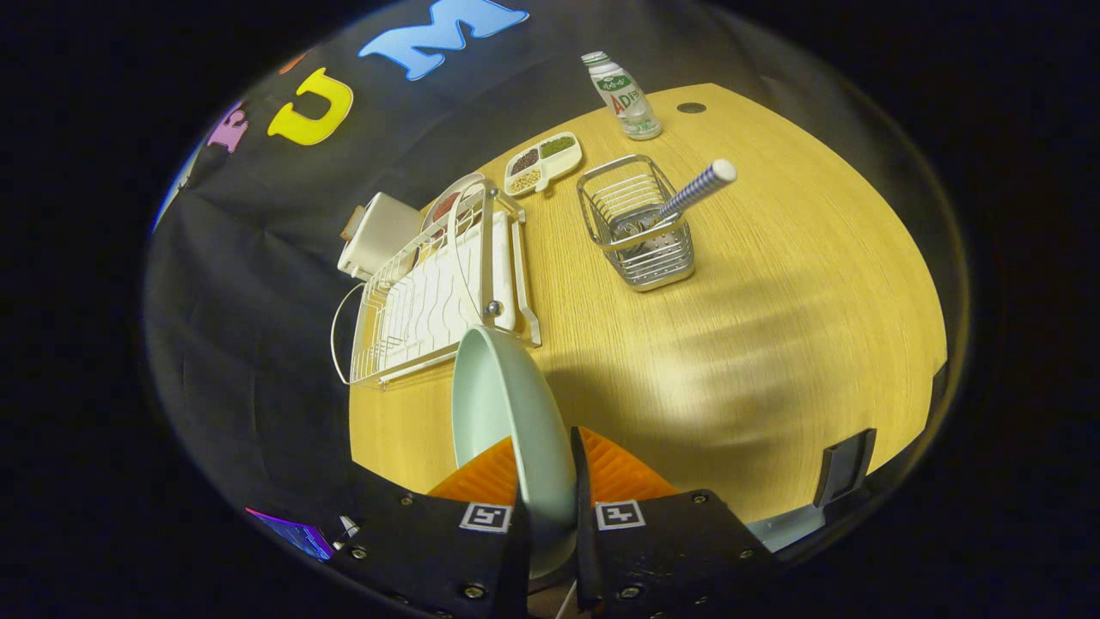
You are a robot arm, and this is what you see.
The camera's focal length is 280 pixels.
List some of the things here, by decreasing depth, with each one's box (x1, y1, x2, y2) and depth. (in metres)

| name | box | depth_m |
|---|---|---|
| white container | [338, 193, 422, 281] | 0.511 |
| white divided plate | [379, 211, 516, 371] | 0.438 |
| white dish rack | [330, 180, 541, 389] | 0.414 |
| white divided plate | [503, 132, 583, 196] | 0.400 |

